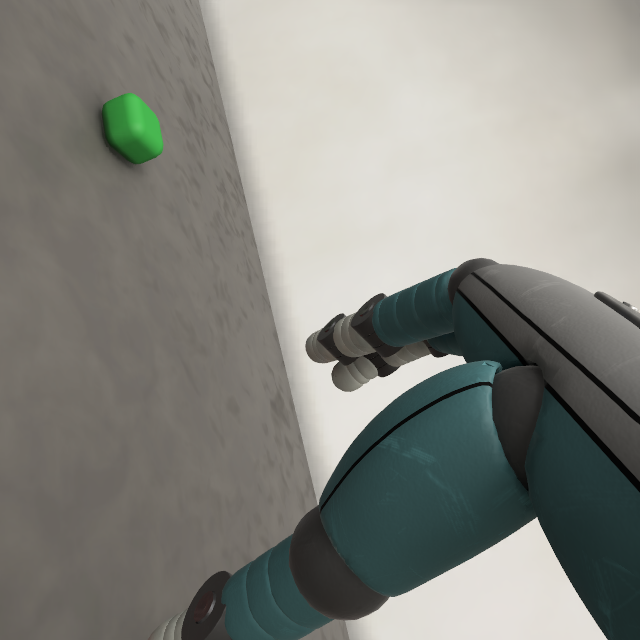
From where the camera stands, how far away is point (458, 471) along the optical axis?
0.242ft

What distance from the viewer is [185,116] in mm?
734

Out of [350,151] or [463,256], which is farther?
[350,151]

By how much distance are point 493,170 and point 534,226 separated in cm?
10.9

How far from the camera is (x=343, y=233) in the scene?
2.838ft

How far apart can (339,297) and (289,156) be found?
0.269 metres

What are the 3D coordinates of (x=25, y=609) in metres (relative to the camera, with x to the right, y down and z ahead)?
(-0.142, 0.140, 0.262)

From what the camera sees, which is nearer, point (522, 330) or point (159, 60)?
point (522, 330)

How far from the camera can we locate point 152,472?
15.73 inches

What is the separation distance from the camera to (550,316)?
0.083 m

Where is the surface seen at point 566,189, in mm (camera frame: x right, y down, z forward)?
(357, -189, 787)

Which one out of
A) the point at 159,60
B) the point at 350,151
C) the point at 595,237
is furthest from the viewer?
the point at 350,151

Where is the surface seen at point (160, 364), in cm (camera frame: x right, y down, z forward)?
(-13.5, 3.8, 46.0)

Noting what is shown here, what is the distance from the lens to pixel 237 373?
0.623 meters

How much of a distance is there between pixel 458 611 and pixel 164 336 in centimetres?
52.8

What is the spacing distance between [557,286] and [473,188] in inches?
30.76

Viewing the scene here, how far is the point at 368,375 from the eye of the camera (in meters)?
0.184

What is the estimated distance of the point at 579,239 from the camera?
767 mm

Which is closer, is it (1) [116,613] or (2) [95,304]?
(1) [116,613]

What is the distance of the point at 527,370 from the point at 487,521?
0.86 inches

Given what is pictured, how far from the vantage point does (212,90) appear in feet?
3.009

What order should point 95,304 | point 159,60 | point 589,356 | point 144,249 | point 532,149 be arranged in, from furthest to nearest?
1. point 532,149
2. point 159,60
3. point 144,249
4. point 95,304
5. point 589,356

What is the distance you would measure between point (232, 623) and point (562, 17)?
1.001 meters
